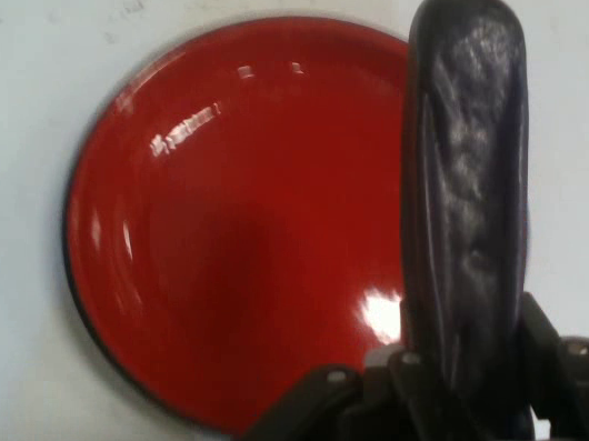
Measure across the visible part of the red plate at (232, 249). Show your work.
True span ≈ 22.3 cm
Edges: (228, 431), (238, 25)
Apparent span = √((238 - 228)² + (431 - 25)²) = 406 px
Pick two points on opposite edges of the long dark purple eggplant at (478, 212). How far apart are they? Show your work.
True span ≈ 3.1 cm
Edges: (401, 213), (525, 212)
Apparent span = √((525 - 401)² + (213 - 212)²) = 124 px
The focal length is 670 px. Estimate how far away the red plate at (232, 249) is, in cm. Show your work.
Depth = focal length · true span / apparent span = 670 · 22.3 / 406 = 36.8 cm
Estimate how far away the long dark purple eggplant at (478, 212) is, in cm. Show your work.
Depth = focal length · true span / apparent span = 670 · 3.1 / 124 = 16.8 cm
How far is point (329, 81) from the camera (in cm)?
40.7
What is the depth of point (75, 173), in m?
0.345
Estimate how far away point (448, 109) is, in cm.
16.7
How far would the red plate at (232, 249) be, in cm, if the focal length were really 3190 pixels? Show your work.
Depth = focal length · true span / apparent span = 3190 · 22.3 / 406 = 175.2 cm
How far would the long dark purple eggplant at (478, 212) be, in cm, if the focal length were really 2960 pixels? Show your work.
Depth = focal length · true span / apparent span = 2960 · 3.1 / 124 = 74.0 cm
